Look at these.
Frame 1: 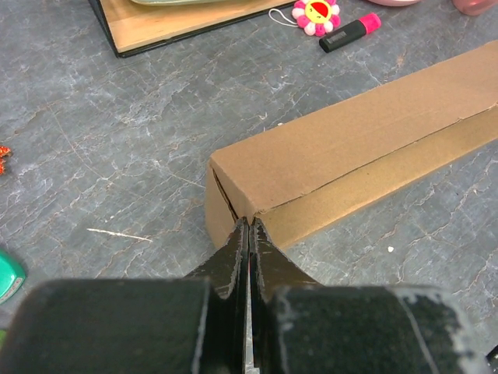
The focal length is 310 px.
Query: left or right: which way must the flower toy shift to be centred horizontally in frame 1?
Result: Right
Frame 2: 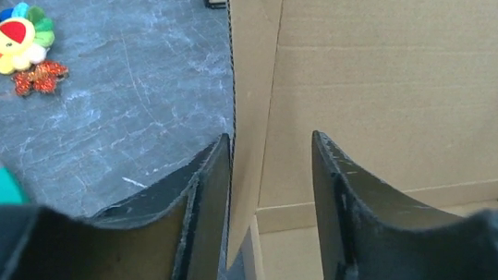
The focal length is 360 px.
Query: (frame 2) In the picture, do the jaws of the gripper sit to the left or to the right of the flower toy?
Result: Right
